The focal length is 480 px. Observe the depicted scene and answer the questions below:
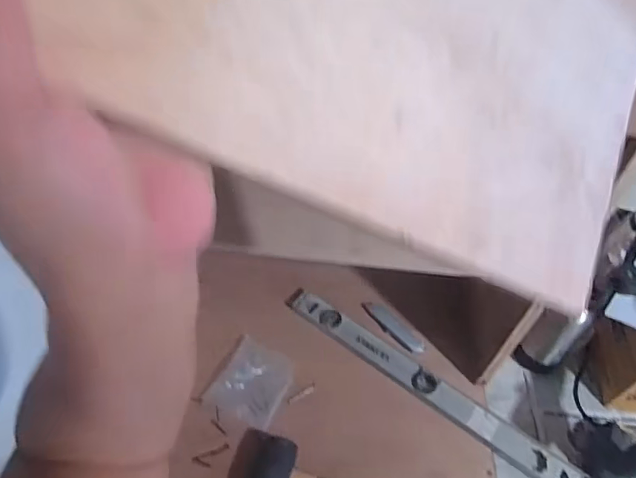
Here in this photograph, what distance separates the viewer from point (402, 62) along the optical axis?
23.5 centimetres

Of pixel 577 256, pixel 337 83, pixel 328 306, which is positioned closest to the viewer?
pixel 337 83

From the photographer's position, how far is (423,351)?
3.150ft

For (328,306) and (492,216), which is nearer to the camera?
(492,216)

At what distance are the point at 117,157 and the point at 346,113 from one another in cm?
10.2

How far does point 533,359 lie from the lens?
3.167 ft

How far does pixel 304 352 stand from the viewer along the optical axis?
977 mm

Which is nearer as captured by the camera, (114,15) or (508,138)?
(114,15)

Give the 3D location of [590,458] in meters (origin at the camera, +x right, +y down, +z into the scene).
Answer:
(0.480, 0.387, 0.828)

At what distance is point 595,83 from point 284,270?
790 millimetres

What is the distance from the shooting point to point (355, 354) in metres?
0.961

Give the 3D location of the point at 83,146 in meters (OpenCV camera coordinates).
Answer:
(-0.077, -0.030, 0.162)

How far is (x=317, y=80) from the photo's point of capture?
0.704ft

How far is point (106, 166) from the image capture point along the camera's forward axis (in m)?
0.170

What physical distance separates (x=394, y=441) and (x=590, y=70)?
73.8cm

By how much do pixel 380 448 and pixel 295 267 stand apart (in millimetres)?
399

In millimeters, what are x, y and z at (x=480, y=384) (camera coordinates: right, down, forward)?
(314, 280, 916)

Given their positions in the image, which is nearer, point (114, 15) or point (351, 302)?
point (114, 15)

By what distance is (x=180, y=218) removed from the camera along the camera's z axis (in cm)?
19.7

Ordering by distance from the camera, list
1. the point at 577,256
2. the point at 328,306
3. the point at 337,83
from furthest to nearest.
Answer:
the point at 328,306, the point at 577,256, the point at 337,83

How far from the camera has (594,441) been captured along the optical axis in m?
0.826

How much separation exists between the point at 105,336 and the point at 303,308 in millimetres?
819

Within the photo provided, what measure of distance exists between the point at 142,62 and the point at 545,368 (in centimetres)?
96.7
